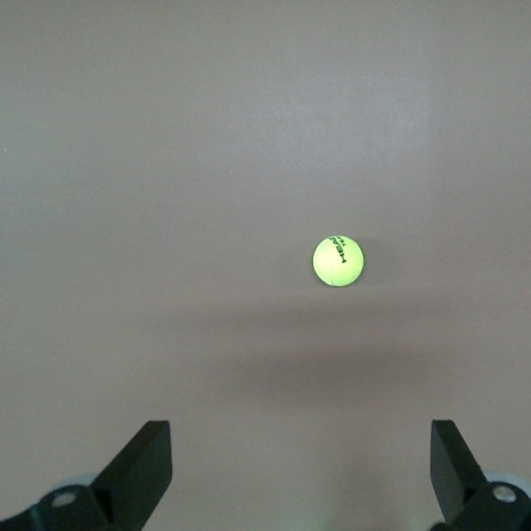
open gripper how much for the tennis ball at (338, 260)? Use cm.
6.3 centimetres
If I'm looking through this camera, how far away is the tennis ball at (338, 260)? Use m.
0.556 metres
